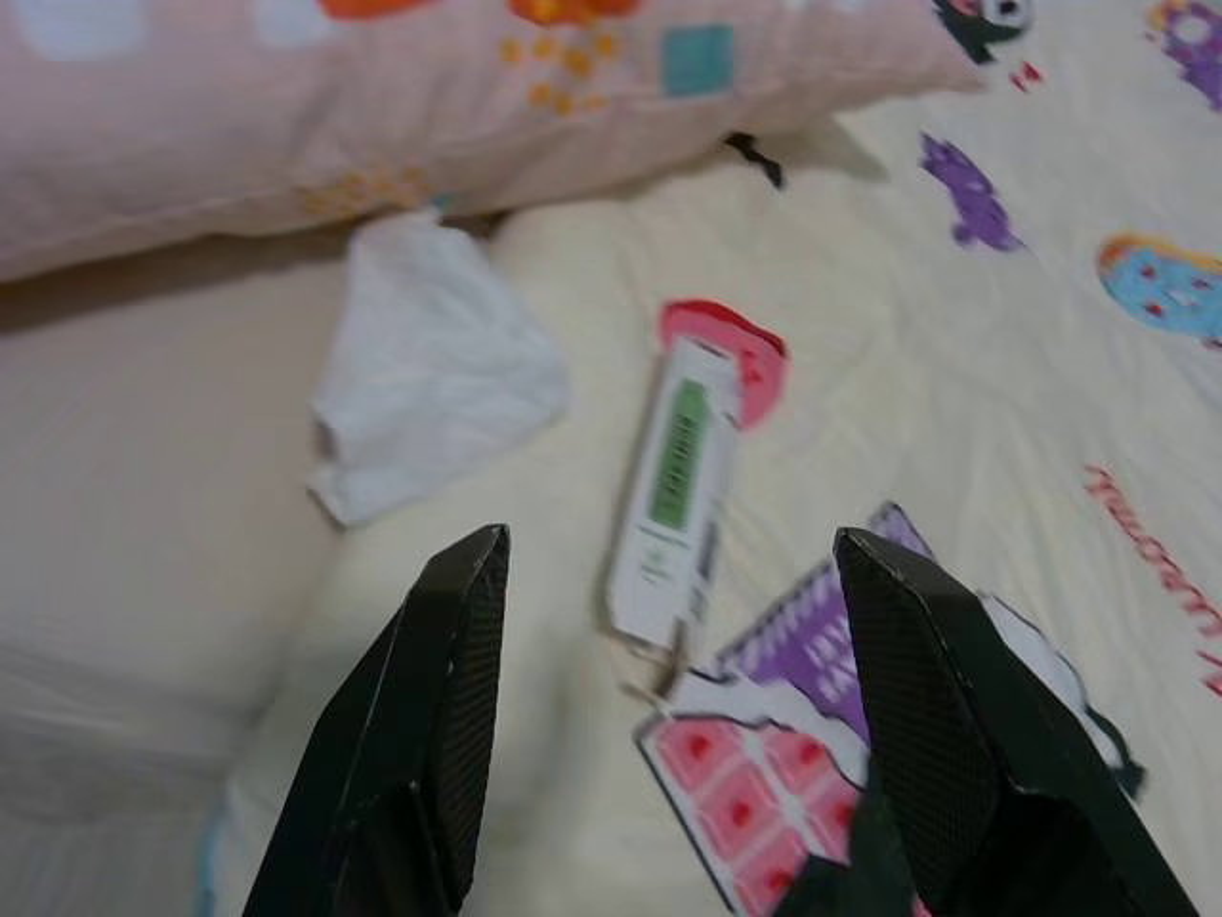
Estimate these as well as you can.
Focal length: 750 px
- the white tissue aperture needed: 3.6 inches
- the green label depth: 12.8 inches
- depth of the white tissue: 11.2 inches
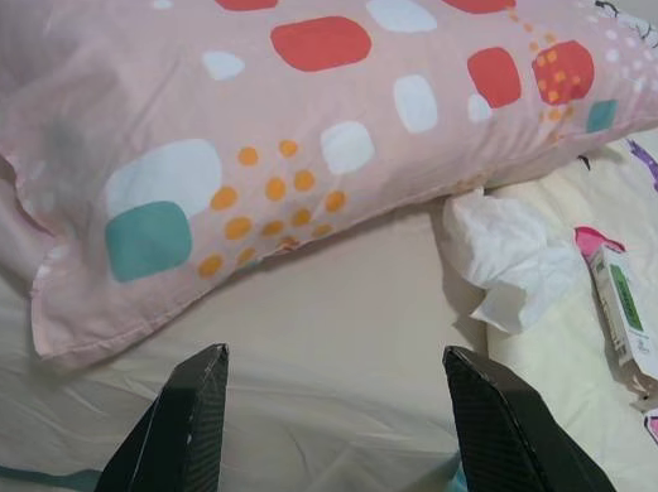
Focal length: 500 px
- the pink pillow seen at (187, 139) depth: 11.5 inches
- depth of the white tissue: 16.7 inches
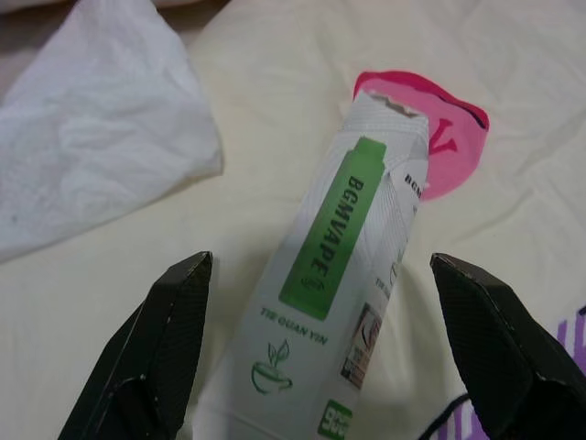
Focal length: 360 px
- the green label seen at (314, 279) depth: 4.4 inches
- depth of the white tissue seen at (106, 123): 4.7 inches
